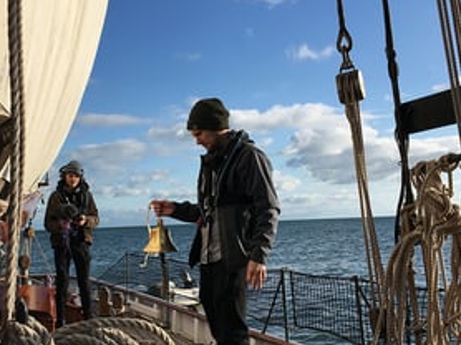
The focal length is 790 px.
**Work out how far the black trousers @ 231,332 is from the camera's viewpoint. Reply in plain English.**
Seen from the camera, the black trousers @ 231,332 lies at a depth of 14.8 feet.

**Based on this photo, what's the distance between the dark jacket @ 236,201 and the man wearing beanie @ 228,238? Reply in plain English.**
Measured point to point, the dark jacket @ 236,201 and the man wearing beanie @ 228,238 are 0.7 feet apart.

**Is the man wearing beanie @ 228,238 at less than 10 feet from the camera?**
Nope

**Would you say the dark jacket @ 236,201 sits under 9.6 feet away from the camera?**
Nope

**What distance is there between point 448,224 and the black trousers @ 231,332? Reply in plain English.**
The Euclidean distance from point 448,224 to the black trousers @ 231,332 measures 4.5 feet.

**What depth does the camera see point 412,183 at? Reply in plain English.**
The z-distance from the camera to point 412,183 is 15.6 feet.

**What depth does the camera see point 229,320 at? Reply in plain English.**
Point 229,320 is at a depth of 14.8 feet.

